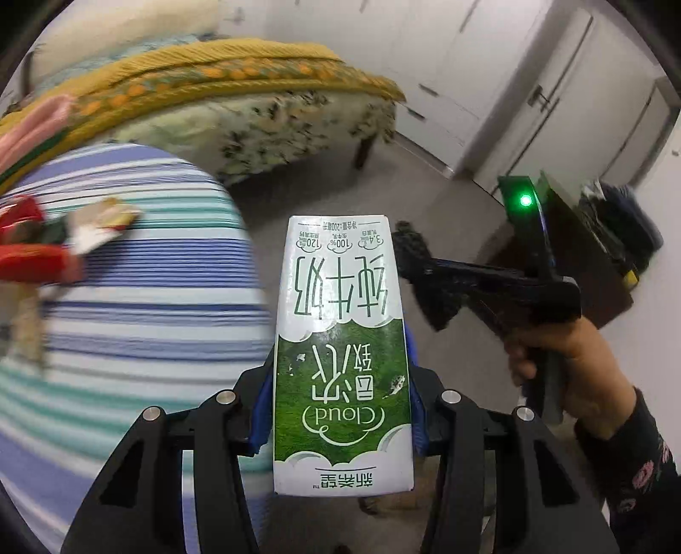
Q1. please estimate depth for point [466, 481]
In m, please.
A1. Its depth is about 0.044 metres.

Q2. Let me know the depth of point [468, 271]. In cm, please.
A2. It's about 18.3 centimetres away.

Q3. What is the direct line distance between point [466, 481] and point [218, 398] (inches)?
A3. It's about 3.1 inches.

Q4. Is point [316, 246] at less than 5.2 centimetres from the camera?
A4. nope

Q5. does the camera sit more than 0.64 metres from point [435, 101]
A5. yep

